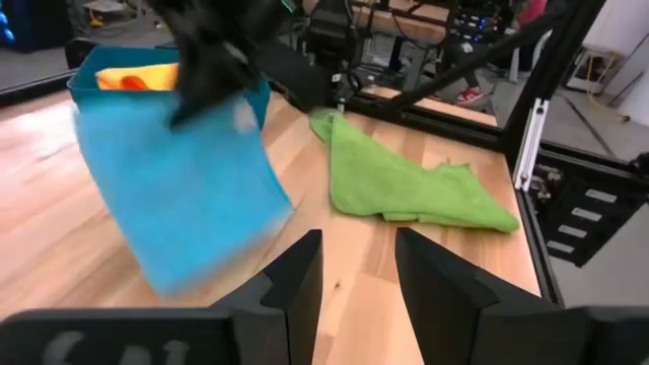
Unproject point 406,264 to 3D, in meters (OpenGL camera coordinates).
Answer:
(0.023, -0.023, -0.094)

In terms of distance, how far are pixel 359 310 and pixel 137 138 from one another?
0.23 meters

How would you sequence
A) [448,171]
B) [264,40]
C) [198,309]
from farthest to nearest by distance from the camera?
1. [448,171]
2. [264,40]
3. [198,309]

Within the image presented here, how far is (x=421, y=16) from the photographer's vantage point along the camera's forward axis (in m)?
1.50

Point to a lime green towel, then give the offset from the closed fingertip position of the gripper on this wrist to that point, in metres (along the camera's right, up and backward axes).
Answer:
(407, 183), offset (0.095, 0.022, -0.324)

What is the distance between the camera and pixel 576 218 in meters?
0.60

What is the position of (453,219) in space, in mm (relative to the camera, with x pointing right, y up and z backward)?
(150, -41, -390)

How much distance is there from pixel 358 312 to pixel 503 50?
1.491 ft

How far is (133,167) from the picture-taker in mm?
240

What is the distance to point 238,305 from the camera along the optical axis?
0.192 feet

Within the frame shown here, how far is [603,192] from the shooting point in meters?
0.56

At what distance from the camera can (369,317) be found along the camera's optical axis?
0.929ft

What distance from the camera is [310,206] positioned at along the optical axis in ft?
1.28

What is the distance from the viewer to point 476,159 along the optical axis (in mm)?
554

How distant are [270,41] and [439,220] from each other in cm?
27.4

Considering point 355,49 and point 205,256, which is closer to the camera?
point 205,256

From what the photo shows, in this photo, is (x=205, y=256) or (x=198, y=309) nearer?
(x=198, y=309)

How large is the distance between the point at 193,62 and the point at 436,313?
0.830 feet
